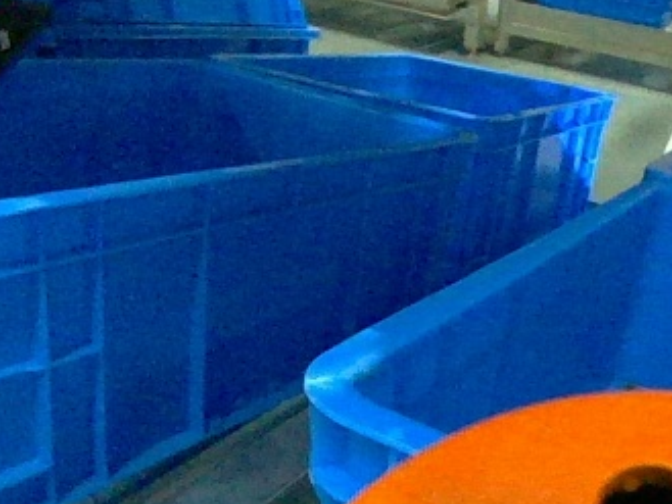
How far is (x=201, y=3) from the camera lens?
1.077m

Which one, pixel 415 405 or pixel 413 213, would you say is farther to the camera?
pixel 413 213

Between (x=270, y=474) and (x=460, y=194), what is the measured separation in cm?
31.3

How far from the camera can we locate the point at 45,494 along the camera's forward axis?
0.412m

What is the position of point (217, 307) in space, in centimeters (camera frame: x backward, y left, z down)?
(-46.8, 6.5, 3.2)

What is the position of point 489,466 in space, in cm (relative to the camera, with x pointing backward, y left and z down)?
(-8.8, -1.7, 2.4)

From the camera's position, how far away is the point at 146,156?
79.5 centimetres

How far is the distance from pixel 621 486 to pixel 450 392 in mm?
230

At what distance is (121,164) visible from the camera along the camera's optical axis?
2.549ft

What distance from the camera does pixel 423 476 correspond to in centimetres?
9.0

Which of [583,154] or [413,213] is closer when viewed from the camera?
[413,213]

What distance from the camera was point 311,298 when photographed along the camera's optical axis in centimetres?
53.5

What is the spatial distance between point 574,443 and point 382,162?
46.8cm

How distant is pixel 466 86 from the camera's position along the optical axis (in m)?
1.138

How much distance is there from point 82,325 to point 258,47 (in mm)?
824

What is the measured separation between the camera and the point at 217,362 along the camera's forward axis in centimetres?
48.2

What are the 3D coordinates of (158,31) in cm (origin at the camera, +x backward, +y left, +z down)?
(-100.3, 20.0, -25.1)

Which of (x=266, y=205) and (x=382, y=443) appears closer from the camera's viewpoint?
(x=382, y=443)

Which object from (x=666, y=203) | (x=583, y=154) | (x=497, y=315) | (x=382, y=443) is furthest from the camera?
(x=583, y=154)

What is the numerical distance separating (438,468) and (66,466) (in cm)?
36.8

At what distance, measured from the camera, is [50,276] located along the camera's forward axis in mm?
380

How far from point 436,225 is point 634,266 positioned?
0.161 meters

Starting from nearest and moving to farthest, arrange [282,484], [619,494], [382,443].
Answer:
[619,494]
[382,443]
[282,484]
